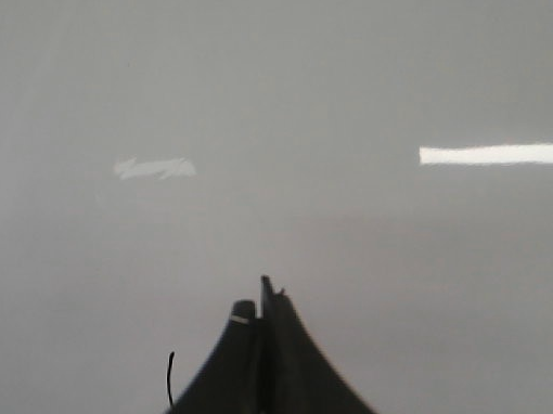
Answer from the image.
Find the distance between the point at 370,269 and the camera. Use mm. 366 mm
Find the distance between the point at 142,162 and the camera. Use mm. 422 mm
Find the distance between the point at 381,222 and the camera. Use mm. 363 mm
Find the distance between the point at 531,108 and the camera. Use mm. 333 mm
